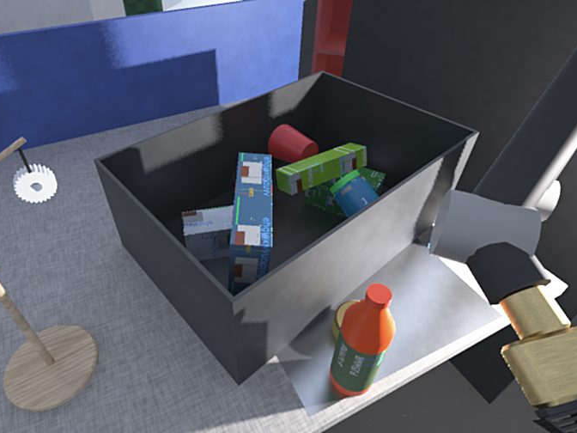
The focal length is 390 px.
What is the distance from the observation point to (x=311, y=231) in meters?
0.861

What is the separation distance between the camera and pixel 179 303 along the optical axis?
647 mm

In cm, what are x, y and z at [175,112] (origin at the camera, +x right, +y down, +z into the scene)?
(-36.9, -34.0, 122.9)

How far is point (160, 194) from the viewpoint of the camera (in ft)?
2.618

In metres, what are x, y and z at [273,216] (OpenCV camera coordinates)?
(-0.036, 0.000, 0.891)

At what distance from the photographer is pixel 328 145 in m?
1.074

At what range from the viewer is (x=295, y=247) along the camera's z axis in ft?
2.694

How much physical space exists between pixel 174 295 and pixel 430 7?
1032 millimetres

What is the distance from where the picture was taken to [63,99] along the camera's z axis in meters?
1.025

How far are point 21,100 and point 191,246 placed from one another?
2.241ft

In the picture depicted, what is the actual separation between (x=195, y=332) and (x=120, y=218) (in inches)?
10.01

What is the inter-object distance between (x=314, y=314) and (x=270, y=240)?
0.693ft

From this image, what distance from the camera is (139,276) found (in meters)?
0.742

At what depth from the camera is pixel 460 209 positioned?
0.406m

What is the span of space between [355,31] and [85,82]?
918 mm

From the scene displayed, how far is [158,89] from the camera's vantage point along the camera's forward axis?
1.154 metres

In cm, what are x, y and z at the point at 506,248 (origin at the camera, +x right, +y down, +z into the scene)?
(20.6, 3.1, 39.0)

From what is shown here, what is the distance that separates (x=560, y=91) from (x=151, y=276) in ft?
2.191
